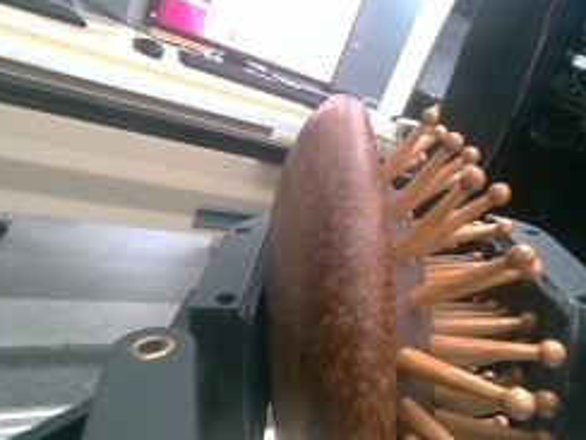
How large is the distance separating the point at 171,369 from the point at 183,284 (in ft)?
5.924

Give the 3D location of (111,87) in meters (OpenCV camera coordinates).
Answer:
(-0.378, -0.276, 1.124)

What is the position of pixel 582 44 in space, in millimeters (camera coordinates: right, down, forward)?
(716, -434, 1243)

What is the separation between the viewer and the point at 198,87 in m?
1.249

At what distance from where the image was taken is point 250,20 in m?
1.579

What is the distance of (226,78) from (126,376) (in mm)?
1445

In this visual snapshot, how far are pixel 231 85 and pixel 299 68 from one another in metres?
0.353

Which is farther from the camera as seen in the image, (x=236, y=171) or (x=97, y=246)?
(x=97, y=246)

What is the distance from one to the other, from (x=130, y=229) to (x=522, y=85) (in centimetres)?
147.5

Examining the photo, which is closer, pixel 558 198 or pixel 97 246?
pixel 558 198

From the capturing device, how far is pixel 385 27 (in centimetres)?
448.4

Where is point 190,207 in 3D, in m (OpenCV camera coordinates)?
(-0.274, -0.032, 1.440)

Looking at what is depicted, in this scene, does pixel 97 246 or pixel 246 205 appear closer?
pixel 246 205

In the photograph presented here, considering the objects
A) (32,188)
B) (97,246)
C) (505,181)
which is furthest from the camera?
(97,246)

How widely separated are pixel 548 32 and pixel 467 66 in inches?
8.11

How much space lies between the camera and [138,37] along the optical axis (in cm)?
147.5

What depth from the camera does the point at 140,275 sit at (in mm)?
1791

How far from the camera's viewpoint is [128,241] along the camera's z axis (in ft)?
6.420

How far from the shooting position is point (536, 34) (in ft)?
3.941

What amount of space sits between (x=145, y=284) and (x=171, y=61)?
74.5cm

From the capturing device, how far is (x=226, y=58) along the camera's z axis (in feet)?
5.270

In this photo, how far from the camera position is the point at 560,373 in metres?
0.079

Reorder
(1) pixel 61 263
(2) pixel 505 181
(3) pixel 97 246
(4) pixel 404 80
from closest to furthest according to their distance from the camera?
(2) pixel 505 181
(1) pixel 61 263
(3) pixel 97 246
(4) pixel 404 80
